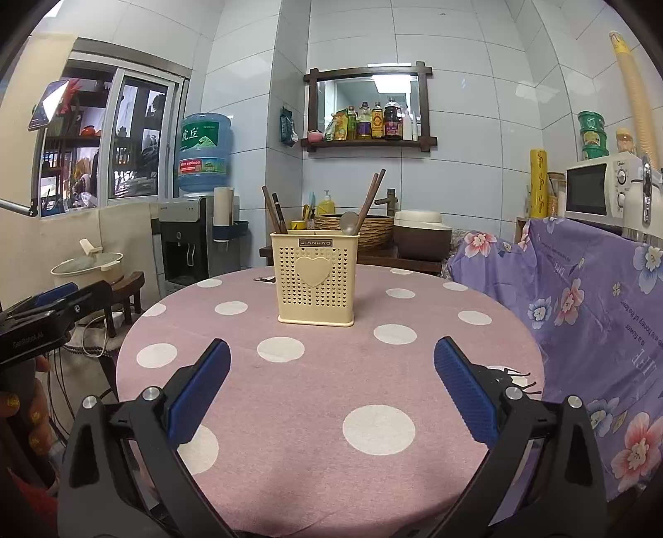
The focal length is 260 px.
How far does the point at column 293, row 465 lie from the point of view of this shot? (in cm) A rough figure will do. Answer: Close to 17 cm.
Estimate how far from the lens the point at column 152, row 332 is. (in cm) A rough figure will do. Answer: 36 cm, roughly.
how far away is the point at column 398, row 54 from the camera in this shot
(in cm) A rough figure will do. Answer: Somewhere near 111 cm.
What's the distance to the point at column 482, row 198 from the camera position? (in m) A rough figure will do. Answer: About 1.20 m.
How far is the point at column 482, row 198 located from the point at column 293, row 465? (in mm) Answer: 1461 mm or so.
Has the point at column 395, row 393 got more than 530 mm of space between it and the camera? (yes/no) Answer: no
